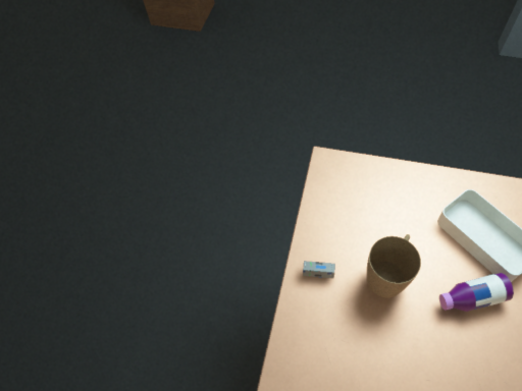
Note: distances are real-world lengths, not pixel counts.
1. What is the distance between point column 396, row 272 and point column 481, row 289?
approx. 16.0 centimeters
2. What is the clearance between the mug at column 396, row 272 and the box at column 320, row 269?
approx. 6.0 centimeters
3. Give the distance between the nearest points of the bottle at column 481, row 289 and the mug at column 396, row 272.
approx. 6.0 centimeters
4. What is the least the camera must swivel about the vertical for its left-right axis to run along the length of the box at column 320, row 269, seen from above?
approx. 8 degrees
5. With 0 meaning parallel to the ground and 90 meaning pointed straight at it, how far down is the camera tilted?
approx. 57 degrees
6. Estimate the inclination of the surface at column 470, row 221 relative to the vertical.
approx. 90 degrees
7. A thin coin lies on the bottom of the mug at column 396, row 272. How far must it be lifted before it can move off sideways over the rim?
approx. 9.4 centimeters
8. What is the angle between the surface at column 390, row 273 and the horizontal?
approx. 0 degrees
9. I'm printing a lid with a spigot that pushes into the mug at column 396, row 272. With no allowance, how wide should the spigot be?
approx. 9.2 centimeters
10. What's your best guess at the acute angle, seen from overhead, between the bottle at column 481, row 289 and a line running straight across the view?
approx. 11 degrees
